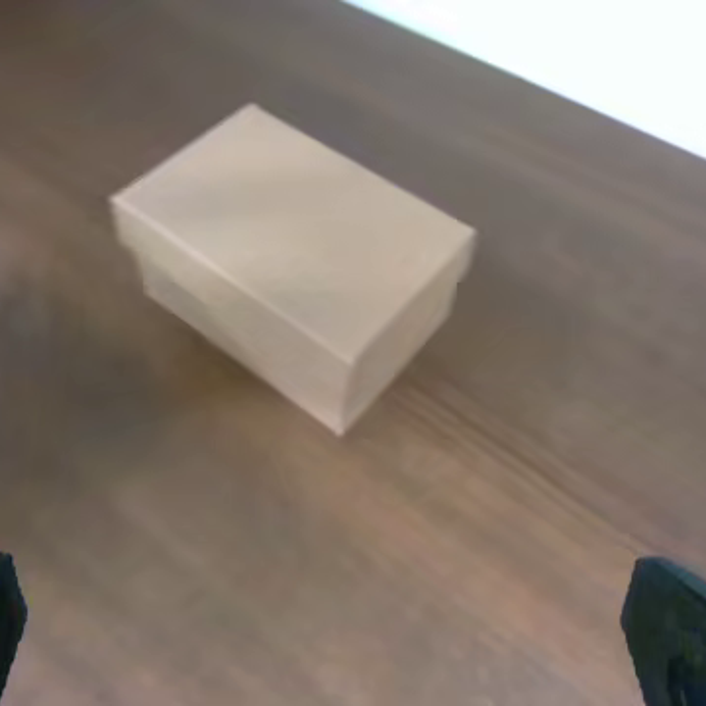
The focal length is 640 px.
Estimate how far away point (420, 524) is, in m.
0.410
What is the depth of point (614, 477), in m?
0.435
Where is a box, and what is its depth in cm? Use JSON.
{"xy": [299, 257], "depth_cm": 39.2}
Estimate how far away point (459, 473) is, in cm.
43.0
